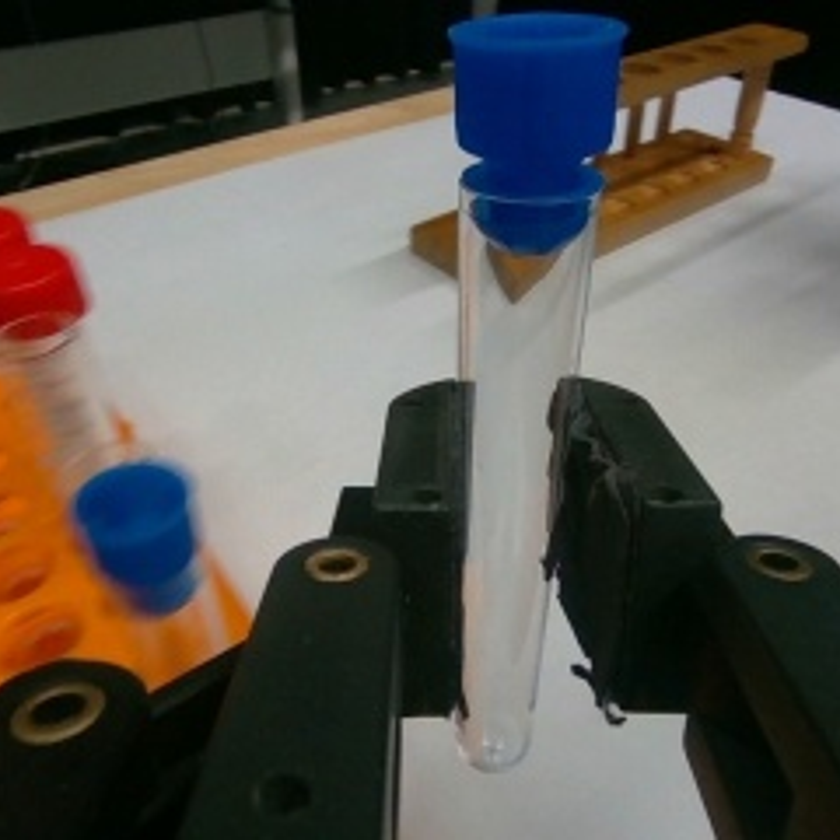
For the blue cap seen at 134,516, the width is 1.3cm.
